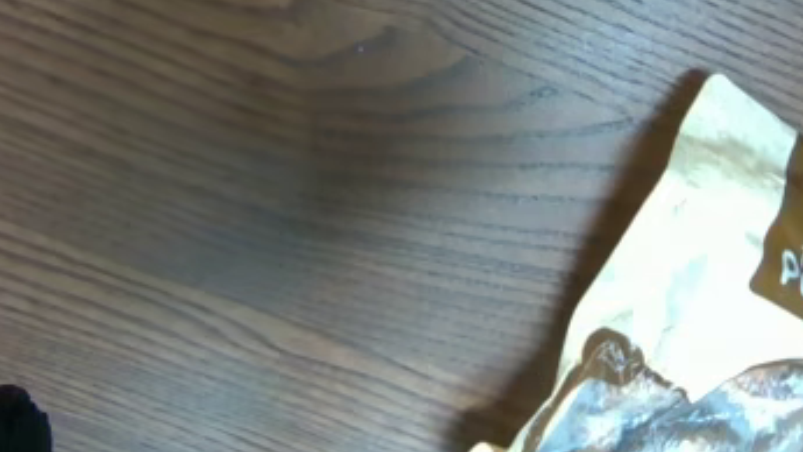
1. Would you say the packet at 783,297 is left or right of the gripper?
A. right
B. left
A
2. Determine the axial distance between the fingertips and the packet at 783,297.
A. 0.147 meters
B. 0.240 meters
A
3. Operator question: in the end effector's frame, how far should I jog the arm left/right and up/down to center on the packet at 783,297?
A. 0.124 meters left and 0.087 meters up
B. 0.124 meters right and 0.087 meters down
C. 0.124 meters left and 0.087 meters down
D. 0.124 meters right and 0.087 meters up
B
